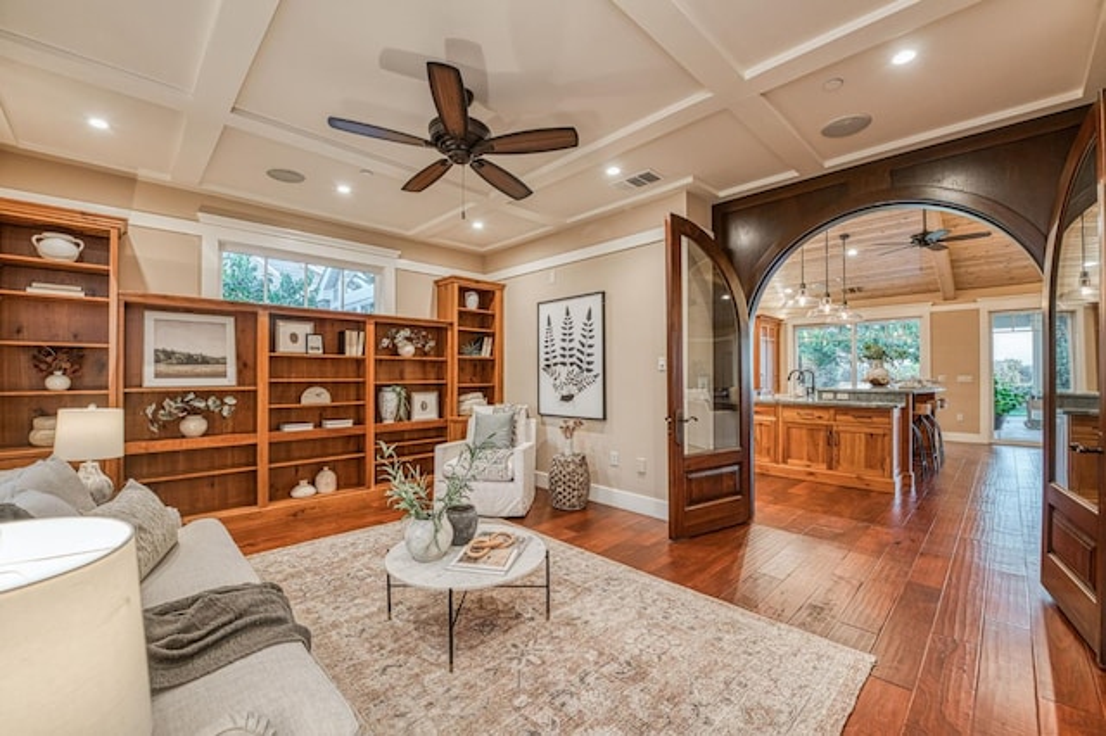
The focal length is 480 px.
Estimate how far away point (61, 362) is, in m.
3.34
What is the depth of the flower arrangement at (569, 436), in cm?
470.3
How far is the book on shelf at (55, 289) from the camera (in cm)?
326.6
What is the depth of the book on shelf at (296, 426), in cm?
425.0
